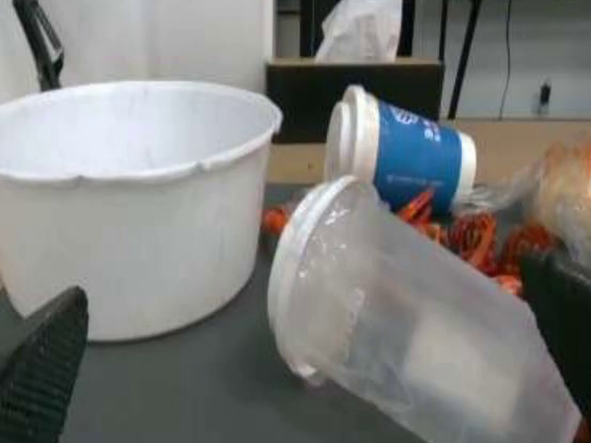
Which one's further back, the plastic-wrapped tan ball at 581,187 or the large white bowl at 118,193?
the plastic-wrapped tan ball
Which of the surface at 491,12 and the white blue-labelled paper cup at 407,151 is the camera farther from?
the surface at 491,12
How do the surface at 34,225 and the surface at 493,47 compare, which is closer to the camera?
the surface at 34,225
